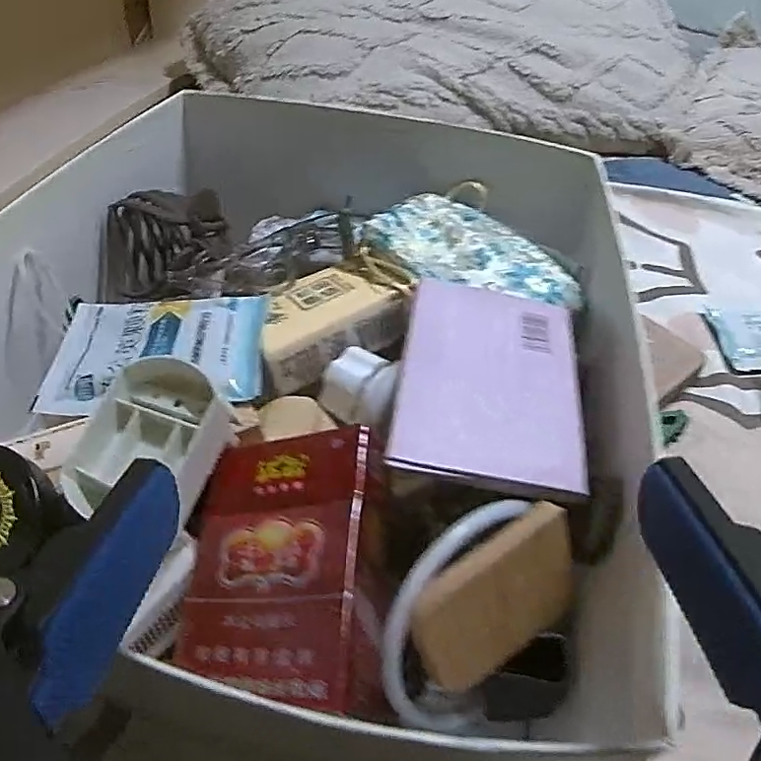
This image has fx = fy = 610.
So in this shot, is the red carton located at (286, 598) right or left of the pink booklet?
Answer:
left
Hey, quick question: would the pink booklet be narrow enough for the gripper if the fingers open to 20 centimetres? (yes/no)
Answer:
yes
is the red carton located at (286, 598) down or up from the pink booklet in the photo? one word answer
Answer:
down
